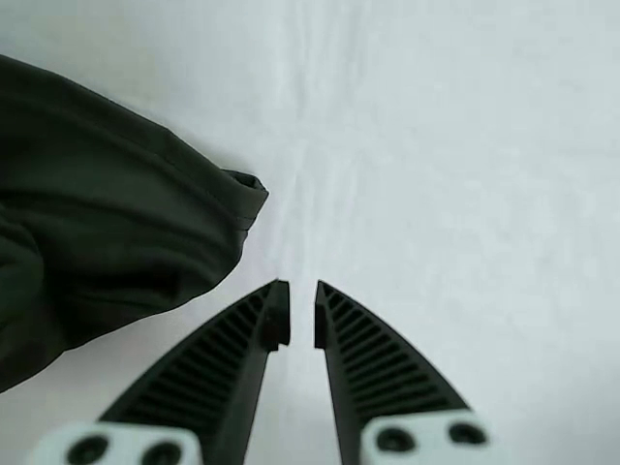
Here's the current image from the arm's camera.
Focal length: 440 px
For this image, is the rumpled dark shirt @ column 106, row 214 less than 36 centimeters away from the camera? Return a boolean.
True
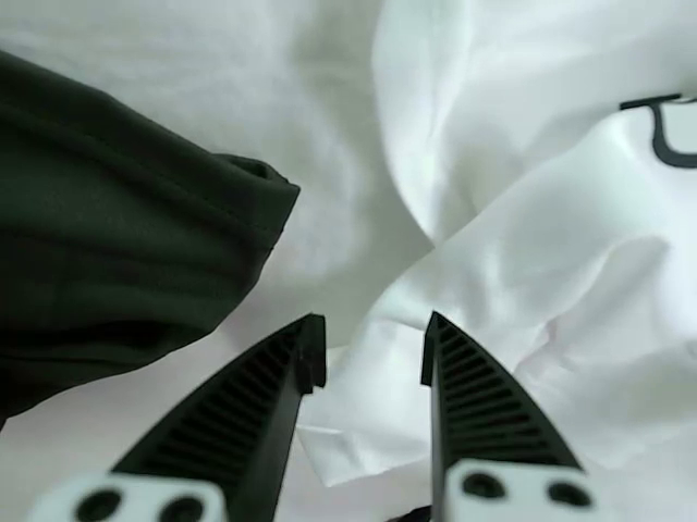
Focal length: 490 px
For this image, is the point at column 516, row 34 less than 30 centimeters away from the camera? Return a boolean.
True
